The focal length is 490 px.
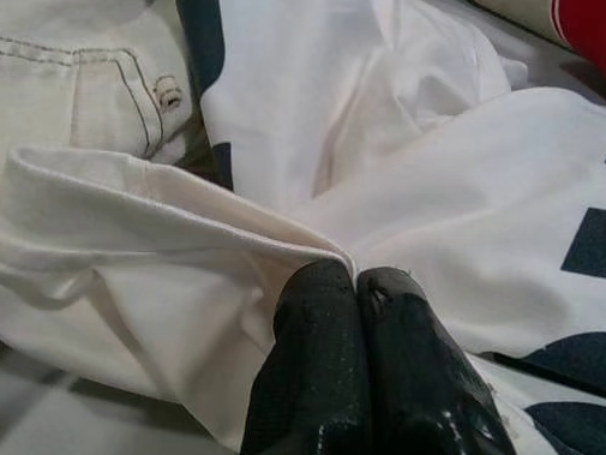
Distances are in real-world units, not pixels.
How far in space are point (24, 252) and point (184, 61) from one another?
3.47 inches

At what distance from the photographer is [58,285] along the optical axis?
11.1cm

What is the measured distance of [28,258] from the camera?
105 millimetres

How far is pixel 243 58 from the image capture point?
0.16 meters

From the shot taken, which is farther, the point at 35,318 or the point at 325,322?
the point at 35,318

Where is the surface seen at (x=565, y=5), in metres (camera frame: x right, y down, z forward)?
(0.155, -0.131, 0.288)

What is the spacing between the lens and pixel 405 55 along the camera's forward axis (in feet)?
0.66

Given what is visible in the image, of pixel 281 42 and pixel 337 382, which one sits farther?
pixel 281 42

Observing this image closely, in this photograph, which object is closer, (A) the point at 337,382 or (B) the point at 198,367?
(A) the point at 337,382

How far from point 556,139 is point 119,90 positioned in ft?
0.43

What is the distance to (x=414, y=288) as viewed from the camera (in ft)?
0.26

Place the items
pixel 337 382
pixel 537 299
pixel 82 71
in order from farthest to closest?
pixel 82 71
pixel 537 299
pixel 337 382

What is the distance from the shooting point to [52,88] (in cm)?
14.5

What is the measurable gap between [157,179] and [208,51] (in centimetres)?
7.1

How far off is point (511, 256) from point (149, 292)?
0.277ft

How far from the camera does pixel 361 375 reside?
0.206ft

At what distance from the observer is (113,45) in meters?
0.16

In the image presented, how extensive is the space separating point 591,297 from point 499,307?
21 millimetres

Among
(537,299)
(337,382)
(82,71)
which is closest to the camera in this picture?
(337,382)

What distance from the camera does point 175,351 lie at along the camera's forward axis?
11.2cm

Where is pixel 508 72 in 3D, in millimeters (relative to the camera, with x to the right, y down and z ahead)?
(115, -87, 272)

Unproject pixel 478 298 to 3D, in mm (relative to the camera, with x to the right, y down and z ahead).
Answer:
(41, 16, 111)
